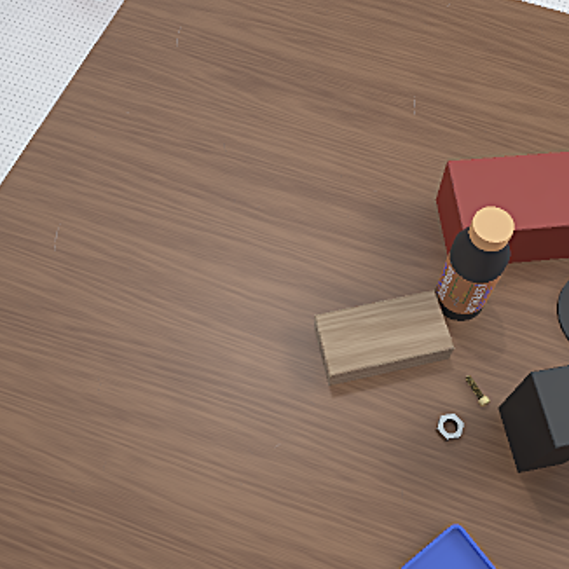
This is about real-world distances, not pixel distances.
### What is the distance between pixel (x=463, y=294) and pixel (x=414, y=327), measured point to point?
48 mm.

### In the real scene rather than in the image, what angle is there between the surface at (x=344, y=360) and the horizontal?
1°.

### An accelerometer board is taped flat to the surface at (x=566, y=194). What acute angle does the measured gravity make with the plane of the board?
90°.

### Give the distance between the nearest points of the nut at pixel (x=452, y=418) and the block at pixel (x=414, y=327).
48 mm.

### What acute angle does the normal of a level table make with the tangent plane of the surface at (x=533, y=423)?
0°.

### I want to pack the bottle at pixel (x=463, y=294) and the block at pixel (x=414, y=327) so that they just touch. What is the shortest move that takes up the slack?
5 mm.

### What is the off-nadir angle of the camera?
27°.

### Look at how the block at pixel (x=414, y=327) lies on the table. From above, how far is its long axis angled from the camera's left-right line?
12°.

